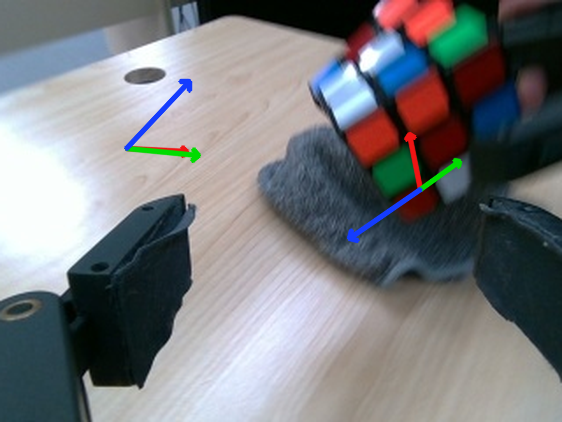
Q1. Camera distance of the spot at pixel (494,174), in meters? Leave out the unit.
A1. 0.132

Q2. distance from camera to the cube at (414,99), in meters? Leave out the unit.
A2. 0.135

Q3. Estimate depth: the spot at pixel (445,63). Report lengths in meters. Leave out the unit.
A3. 0.132

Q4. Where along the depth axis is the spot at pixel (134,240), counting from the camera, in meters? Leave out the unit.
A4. 0.082

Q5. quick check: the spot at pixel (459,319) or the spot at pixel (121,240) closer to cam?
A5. spot at pixel (121,240)

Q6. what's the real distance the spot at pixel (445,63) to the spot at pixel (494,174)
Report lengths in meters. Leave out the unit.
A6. 0.043

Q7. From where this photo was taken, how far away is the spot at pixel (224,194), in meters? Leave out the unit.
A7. 0.304

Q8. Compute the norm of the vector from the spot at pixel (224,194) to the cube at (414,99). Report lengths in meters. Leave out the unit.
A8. 0.195

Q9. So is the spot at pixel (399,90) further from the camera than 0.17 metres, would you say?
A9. Nope

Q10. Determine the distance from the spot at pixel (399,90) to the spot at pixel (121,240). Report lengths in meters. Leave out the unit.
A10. 0.106

